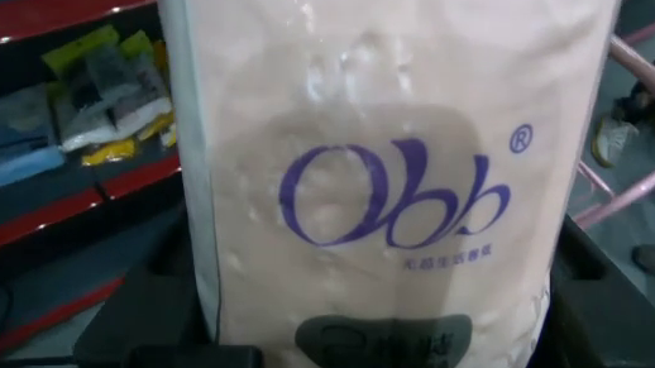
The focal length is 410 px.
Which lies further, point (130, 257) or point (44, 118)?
point (130, 257)

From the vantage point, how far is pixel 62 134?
0.819 meters

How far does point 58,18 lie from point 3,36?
62 millimetres

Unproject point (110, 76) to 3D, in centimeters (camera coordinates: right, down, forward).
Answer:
(-43.8, -21.7, 83.1)

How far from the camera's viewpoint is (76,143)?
818mm

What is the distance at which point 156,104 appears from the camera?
834mm

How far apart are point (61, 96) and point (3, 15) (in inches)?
16.74

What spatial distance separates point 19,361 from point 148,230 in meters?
0.446

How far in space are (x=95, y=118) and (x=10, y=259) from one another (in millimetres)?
581

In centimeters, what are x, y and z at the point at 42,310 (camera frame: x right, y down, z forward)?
(-75.4, 33.4, 110.5)

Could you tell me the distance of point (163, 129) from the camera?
872 millimetres

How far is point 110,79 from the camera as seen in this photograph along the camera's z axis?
0.827m

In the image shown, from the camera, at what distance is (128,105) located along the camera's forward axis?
83.3 centimetres

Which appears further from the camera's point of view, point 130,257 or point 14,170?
point 130,257

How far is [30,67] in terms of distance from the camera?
2.845 ft

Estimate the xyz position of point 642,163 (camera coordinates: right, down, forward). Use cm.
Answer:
(127.5, -8.2, 167.1)

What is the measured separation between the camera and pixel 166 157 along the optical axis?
34.42 inches

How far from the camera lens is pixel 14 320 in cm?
108.9

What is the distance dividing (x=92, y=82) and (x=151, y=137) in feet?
0.499

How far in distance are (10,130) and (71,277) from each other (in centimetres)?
49.4
